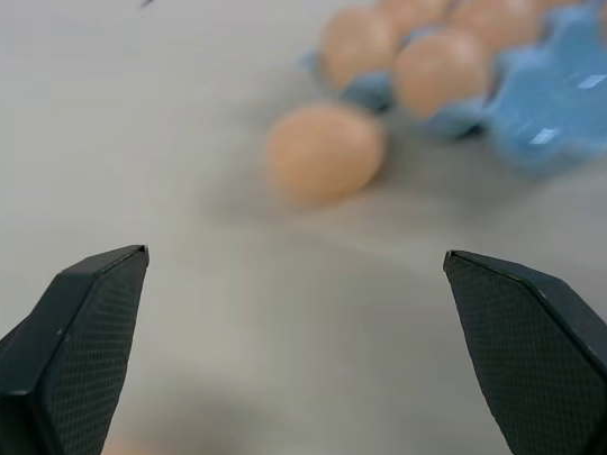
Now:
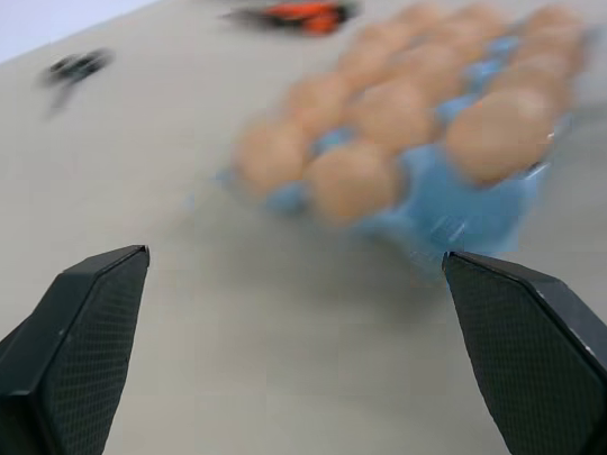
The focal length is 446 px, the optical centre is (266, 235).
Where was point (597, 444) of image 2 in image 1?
on the gripper
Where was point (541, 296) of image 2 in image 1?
on the gripper
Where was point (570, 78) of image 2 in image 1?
out of view
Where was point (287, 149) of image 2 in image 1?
[378, 37]
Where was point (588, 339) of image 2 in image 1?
on the gripper
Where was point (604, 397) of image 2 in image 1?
on the gripper
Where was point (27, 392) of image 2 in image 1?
on the gripper
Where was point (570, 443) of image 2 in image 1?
on the gripper
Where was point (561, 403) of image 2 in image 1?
on the gripper
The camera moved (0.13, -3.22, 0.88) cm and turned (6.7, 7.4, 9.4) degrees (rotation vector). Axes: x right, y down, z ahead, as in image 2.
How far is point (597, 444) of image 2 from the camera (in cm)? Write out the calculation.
Match in image 1: it moves with the camera, so can't triangulate
Estimated depth: about 5.8 cm
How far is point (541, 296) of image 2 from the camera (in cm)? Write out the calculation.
Match in image 1: it moves with the camera, so can't triangulate
Estimated depth: about 7.0 cm
